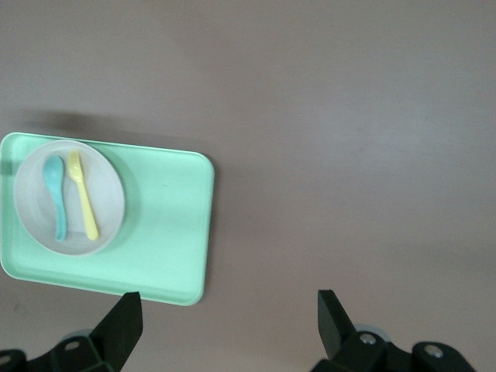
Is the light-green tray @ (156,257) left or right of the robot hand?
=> left
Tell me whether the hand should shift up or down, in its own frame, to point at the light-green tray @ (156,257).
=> down
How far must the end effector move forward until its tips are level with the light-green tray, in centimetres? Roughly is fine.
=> 35 cm
